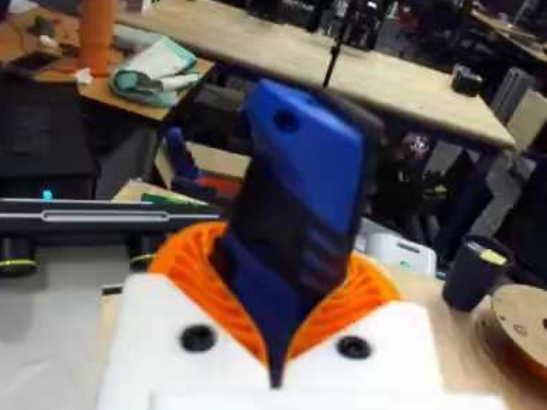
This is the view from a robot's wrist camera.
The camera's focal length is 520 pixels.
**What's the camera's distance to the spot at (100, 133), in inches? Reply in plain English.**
Measured from the camera, the spot at (100, 133) is 60.8 in away.

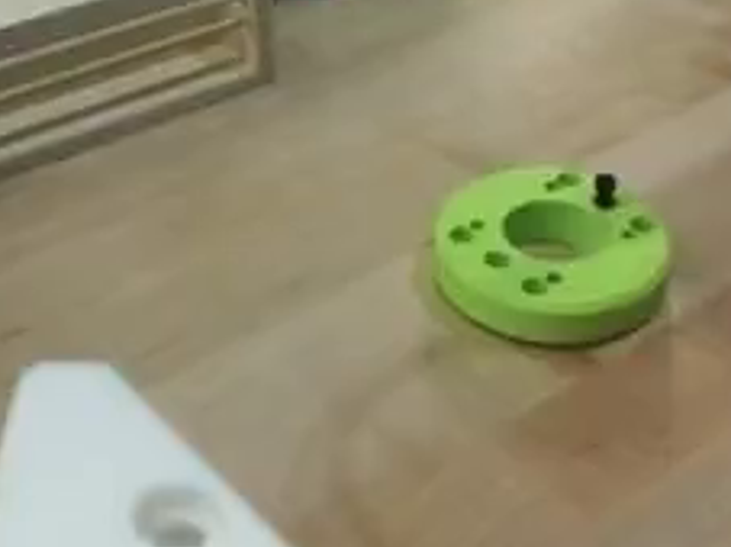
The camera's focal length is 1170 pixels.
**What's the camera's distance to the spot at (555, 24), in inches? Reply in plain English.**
Measured from the camera, the spot at (555, 24) is 24.1 in away.

